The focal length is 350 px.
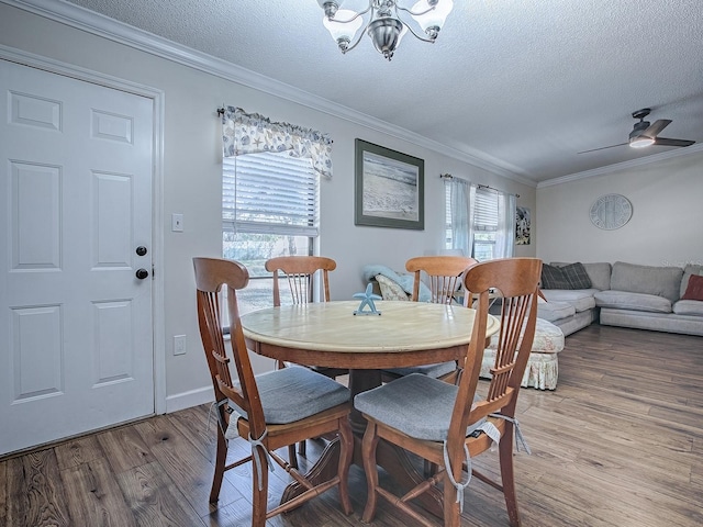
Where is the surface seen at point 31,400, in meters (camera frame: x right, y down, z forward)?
(-1.68, 0.72, 1.86)

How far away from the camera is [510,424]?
127cm

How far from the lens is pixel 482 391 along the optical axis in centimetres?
262

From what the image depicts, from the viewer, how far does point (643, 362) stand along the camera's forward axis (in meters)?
3.33

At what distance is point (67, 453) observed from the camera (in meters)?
1.81

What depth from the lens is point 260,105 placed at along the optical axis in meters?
2.71

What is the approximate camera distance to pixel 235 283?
107 cm

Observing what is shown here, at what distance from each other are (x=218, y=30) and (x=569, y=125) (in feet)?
11.6

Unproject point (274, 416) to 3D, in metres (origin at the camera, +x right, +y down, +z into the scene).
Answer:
(-0.26, 0.52, 1.20)

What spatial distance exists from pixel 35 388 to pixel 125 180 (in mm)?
1226

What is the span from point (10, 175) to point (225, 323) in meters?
1.45

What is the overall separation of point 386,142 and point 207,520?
3391mm

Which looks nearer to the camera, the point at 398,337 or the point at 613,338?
the point at 398,337

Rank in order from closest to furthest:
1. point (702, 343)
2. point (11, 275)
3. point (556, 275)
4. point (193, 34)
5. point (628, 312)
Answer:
point (11, 275)
point (193, 34)
point (702, 343)
point (628, 312)
point (556, 275)

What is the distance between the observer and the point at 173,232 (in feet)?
7.55

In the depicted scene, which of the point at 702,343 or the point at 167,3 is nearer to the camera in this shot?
the point at 167,3

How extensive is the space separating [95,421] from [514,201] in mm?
5877

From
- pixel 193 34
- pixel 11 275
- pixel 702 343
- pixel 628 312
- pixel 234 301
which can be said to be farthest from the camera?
pixel 628 312

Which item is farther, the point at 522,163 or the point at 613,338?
the point at 522,163

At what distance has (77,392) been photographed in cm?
199

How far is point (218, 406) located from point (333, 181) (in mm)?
2257

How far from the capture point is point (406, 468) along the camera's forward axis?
1449 millimetres

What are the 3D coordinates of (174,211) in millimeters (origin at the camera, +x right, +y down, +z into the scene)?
(-1154, -339, 2305)
